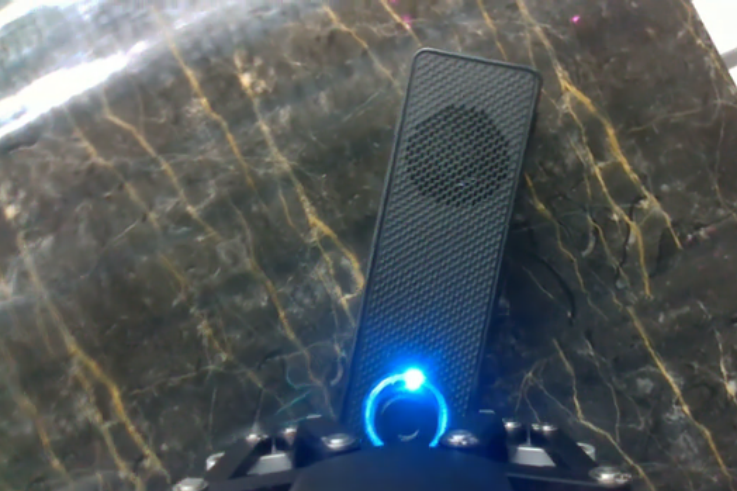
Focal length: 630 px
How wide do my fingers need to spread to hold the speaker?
Roughly 5.5 cm
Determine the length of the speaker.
Roughly 15.2 cm
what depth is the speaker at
Roughly 27.0 cm
